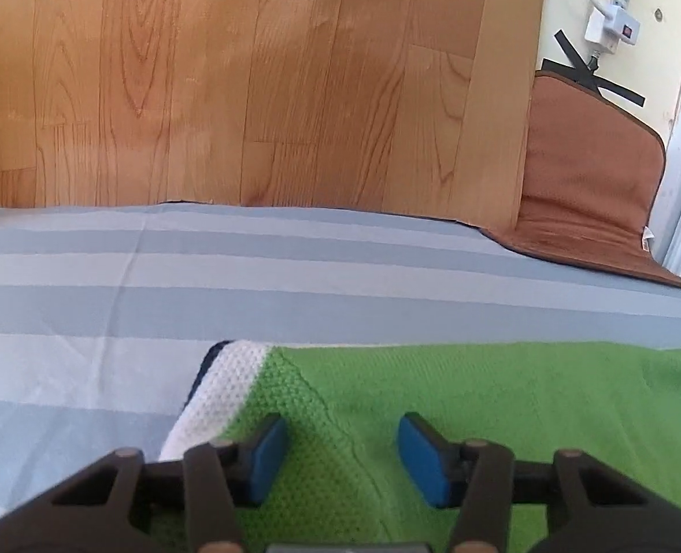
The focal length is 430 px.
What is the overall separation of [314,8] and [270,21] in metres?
0.050

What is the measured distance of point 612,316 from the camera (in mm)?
378

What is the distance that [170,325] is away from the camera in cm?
26.6

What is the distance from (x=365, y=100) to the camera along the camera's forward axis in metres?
0.483

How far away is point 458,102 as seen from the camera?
501mm

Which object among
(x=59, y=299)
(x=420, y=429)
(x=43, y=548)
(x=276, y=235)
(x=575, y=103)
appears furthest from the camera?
(x=575, y=103)

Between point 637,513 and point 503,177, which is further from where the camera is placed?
point 503,177

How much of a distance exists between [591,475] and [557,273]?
413mm

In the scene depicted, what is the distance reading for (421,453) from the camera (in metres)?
0.114

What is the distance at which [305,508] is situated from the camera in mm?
117

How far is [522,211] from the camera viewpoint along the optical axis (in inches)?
22.33

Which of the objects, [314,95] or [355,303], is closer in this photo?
[355,303]

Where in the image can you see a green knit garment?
[510, 401]

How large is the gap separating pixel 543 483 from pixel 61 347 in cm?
26.6

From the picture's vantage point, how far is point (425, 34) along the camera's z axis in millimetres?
453

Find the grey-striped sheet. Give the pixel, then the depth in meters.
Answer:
(48,297), 0.271 meters

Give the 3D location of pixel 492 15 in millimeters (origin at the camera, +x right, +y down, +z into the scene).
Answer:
(185, -332, 448)

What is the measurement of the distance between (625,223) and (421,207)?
14.82 inches

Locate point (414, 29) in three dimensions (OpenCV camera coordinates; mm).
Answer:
(84, -293, 448)
